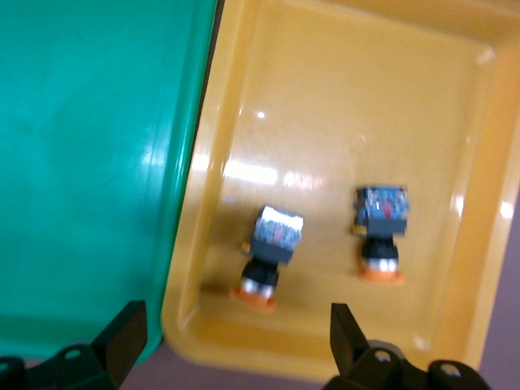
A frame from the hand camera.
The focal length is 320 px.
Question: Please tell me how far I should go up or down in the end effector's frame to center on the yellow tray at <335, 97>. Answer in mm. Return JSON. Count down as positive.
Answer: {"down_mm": -132}

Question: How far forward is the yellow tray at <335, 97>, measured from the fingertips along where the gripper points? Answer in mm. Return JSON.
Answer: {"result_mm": 124}

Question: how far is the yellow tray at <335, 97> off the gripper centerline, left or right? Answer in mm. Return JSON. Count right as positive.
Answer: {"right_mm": 75}

